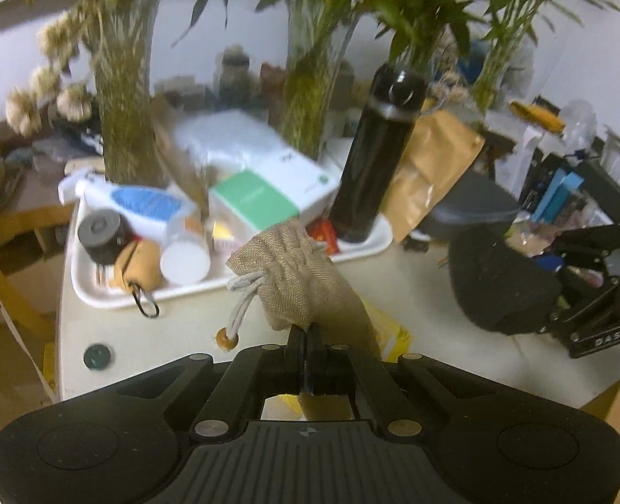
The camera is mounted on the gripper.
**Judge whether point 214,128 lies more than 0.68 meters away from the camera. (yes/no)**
no

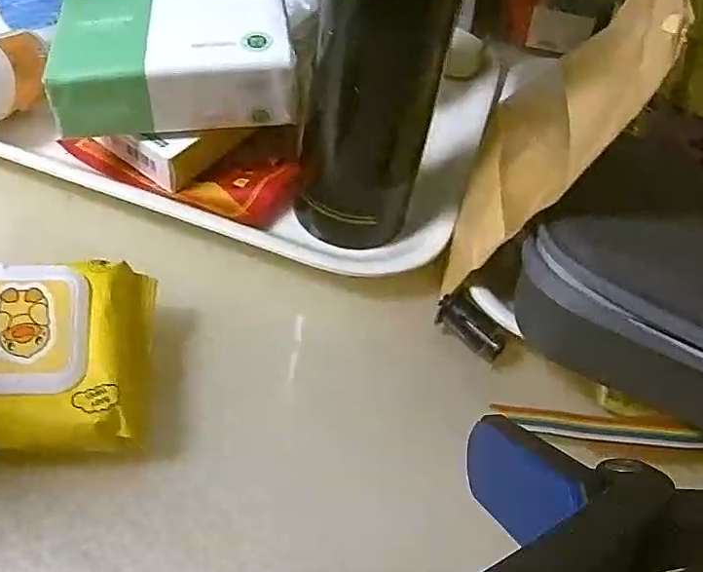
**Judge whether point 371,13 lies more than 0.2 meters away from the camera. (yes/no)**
yes

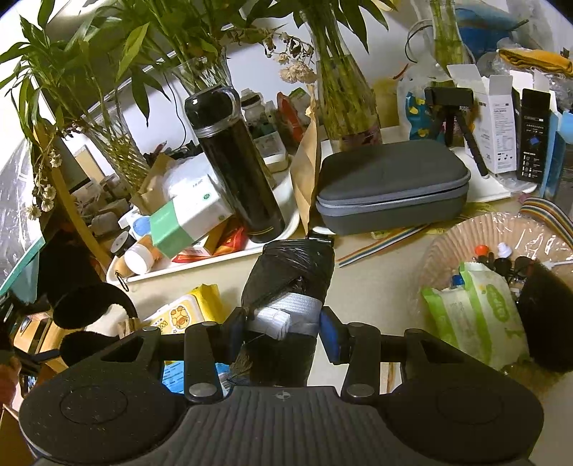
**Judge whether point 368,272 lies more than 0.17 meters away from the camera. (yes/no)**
yes

